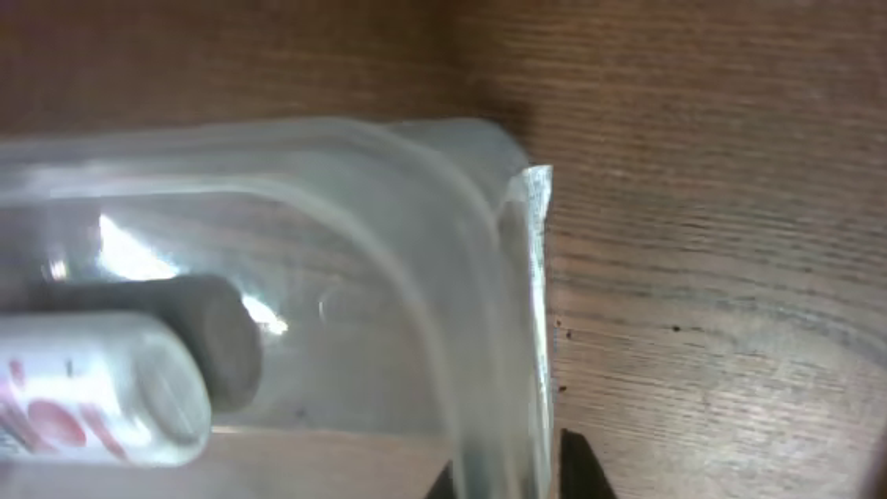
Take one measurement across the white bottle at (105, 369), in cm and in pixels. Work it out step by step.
Actual size ≈ 5.1 cm
Edges: (105, 314), (105, 463)
Size in pixels = 463 − 314 = 149 px
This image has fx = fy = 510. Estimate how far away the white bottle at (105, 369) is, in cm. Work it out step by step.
Distance = focal length × actual size ÷ size in pixels = 510 × 5.1 ÷ 149 = 17.5 cm
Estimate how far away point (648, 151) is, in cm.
13.5
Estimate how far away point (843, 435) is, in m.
0.16
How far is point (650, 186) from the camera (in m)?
0.14
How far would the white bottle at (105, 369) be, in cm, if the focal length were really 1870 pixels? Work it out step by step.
Distance = focal length × actual size ÷ size in pixels = 1870 × 5.1 ÷ 149 = 64.0 cm
